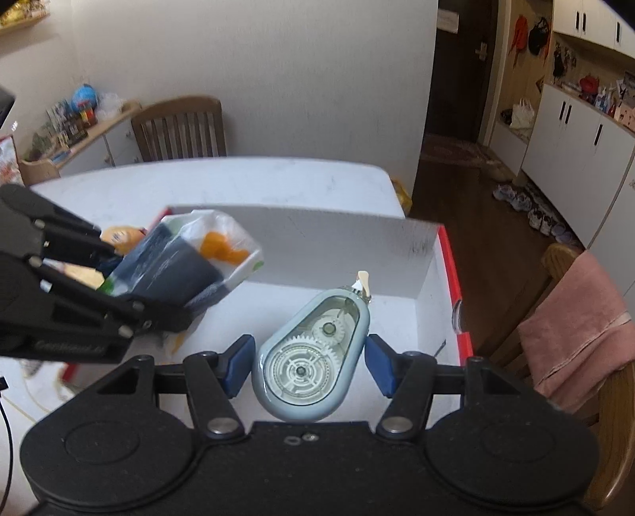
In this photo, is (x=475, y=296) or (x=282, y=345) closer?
(x=282, y=345)

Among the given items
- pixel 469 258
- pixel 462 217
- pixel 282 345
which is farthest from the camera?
pixel 462 217

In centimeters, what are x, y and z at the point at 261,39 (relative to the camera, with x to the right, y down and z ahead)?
(-18.7, -86.6, 84.3)

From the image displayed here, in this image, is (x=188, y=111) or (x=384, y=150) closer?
(x=188, y=111)

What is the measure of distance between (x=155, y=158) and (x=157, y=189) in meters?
0.836

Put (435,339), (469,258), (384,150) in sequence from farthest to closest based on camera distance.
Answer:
(469,258) > (384,150) > (435,339)

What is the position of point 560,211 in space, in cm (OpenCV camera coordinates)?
(162.4, -39.2, 139.1)

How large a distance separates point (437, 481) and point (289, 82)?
1219mm

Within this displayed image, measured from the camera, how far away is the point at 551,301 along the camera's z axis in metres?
0.360

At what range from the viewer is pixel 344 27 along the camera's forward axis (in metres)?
0.803

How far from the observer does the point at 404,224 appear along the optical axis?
0.820ft

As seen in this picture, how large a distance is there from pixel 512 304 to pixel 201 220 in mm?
584

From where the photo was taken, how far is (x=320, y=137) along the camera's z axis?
114.8 cm

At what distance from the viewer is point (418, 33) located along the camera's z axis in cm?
78.7

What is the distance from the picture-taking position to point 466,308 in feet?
3.827

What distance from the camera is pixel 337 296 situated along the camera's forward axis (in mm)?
152

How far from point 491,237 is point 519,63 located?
67.47 inches

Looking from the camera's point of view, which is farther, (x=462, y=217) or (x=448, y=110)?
(x=448, y=110)

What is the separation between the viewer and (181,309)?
165 mm

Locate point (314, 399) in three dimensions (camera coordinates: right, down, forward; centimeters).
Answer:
(0.1, 5.7, 12.3)

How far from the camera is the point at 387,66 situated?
907 millimetres

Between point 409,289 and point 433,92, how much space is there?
259.6 centimetres

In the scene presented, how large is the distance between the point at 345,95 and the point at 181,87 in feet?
2.221
